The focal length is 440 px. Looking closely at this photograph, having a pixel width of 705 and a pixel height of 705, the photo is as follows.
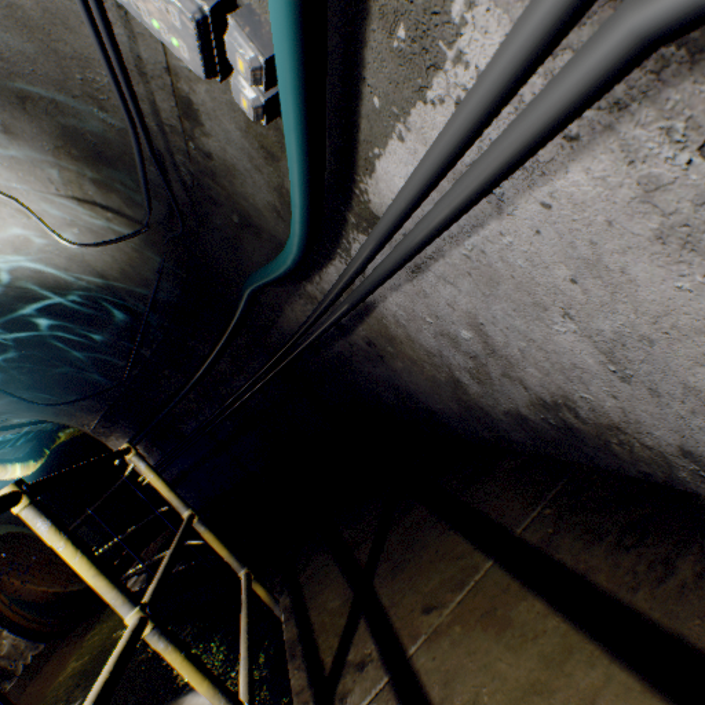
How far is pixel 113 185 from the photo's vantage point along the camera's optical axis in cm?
323

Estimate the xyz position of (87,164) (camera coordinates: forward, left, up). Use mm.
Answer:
(3083, 1753, 1258)

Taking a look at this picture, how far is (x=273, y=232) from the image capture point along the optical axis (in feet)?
8.39

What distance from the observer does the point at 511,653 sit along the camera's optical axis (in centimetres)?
120

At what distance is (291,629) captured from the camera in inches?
87.8

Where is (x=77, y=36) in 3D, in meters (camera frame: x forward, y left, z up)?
(1.98, 1.17, 1.36)

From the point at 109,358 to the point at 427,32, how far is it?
6227mm

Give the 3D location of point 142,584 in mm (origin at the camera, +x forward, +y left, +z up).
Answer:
(6322, 2858, -3195)

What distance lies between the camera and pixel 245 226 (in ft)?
9.25

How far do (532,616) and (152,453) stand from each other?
6.84 meters

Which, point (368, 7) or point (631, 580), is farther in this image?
point (631, 580)

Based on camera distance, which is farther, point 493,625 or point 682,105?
point 493,625

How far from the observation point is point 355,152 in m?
1.36

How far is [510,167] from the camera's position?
78cm

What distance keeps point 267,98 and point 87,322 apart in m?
5.08

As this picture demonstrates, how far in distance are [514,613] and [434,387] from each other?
3.95 feet

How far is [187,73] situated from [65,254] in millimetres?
3284

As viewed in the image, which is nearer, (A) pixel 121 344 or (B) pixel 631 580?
(B) pixel 631 580

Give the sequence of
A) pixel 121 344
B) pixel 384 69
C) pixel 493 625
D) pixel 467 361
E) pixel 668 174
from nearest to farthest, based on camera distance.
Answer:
pixel 668 174
pixel 384 69
pixel 493 625
pixel 467 361
pixel 121 344

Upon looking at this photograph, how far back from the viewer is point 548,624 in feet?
3.91

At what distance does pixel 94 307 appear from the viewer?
5304mm

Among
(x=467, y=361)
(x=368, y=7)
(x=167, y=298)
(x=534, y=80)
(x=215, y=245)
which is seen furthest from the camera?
(x=167, y=298)

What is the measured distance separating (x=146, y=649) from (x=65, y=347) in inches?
198
